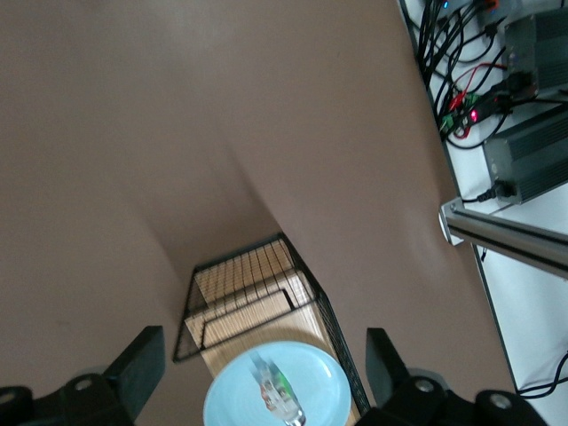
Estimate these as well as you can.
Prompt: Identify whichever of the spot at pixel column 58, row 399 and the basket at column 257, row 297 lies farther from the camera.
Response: The basket at column 257, row 297

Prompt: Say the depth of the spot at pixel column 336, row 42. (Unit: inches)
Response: 20.6in

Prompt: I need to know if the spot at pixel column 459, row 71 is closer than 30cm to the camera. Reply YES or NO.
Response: NO

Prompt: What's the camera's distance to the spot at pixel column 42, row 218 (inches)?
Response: 19.7in

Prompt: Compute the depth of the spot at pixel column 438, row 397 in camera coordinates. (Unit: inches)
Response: 3.9in

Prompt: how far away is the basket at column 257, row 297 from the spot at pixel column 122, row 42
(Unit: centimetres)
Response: 39.8cm

